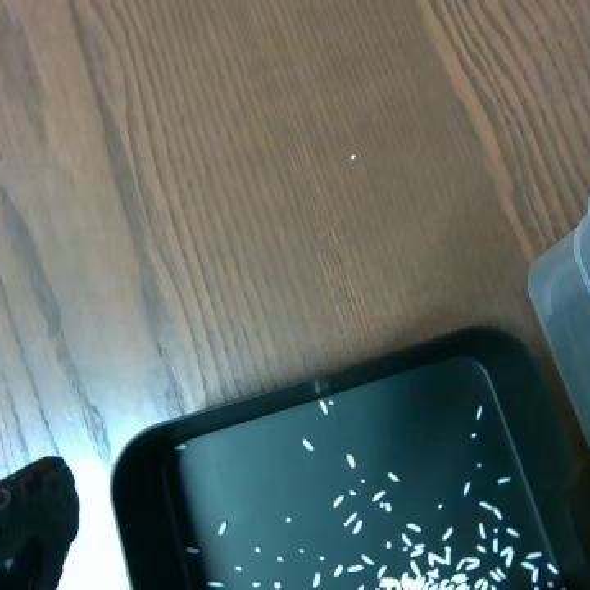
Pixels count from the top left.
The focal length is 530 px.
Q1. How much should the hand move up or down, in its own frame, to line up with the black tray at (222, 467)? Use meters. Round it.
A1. Down: 0.12 m

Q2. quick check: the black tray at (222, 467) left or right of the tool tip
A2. Left

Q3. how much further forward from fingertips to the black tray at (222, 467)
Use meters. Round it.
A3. 0.12 m

